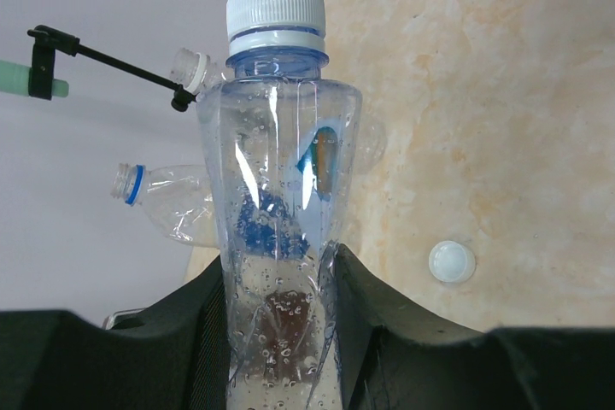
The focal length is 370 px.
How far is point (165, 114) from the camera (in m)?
0.66
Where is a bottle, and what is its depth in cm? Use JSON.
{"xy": [277, 114], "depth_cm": 9.8}
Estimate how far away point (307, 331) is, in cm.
11.0
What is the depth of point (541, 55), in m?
0.27
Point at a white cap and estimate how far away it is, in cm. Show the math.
Pixel: (450, 255)
Opposite edges: (429, 261), (475, 261)
Apparent size = 475 − 429 = 46 px
Physical size ≈ 3.3 cm
Depth = focal length × physical size ÷ apparent size = 370 × 3.3 ÷ 46 = 26.5 cm
